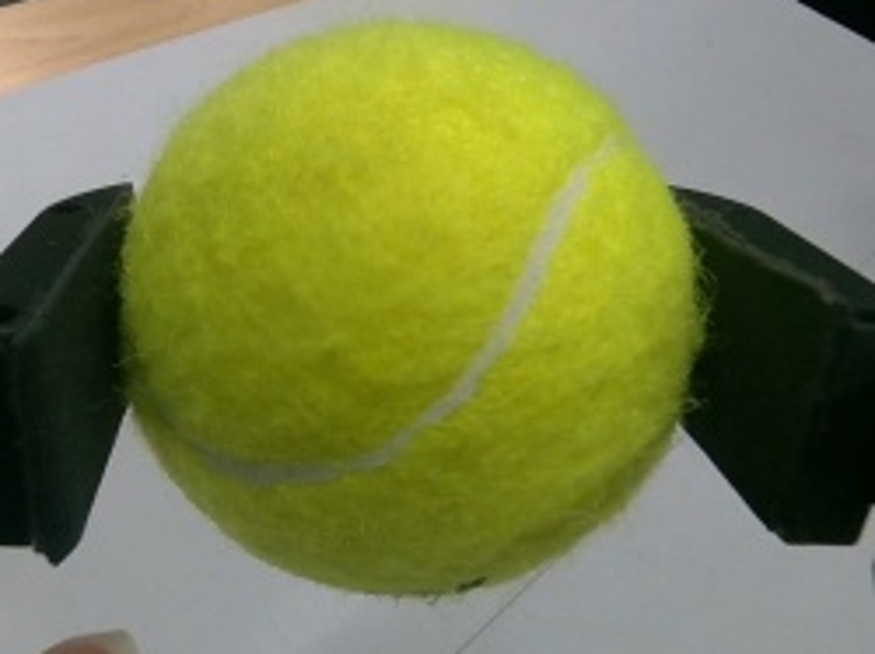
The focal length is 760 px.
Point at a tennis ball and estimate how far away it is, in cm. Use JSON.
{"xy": [411, 330], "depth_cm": 7.5}
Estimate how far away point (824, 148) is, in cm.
41.0
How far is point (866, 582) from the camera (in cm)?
24.8
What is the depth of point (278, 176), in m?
0.079
